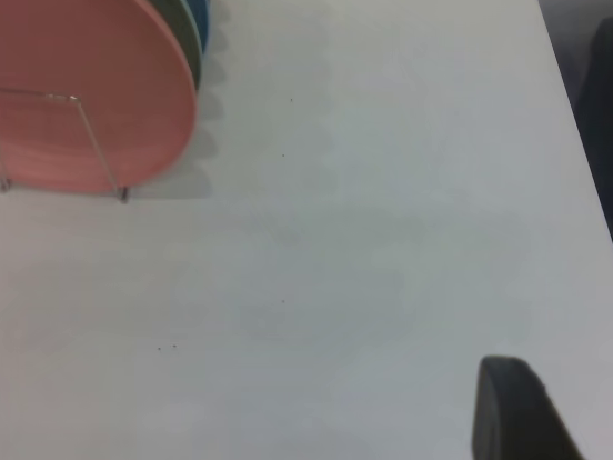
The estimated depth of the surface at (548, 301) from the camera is 0.488 m.
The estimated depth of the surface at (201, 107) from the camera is 0.552 m.
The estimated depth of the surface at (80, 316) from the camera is 0.445 m.
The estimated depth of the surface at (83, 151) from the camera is 0.483 m.
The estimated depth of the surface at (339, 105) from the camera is 0.568 m.
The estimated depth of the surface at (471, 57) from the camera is 0.614 m.
